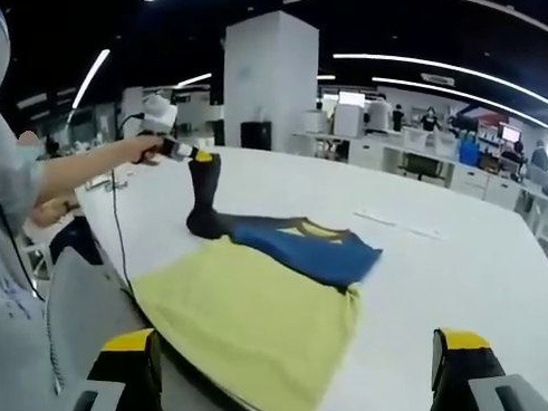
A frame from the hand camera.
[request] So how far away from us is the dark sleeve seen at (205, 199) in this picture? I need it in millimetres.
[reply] 546 mm
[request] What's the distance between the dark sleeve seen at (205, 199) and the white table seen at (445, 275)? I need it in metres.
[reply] 0.57 m
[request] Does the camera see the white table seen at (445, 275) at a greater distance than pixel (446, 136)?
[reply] no
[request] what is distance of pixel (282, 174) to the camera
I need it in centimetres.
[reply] 104 cm
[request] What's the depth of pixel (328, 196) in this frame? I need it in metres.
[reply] 0.79 m
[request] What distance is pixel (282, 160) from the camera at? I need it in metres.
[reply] 1.31 m
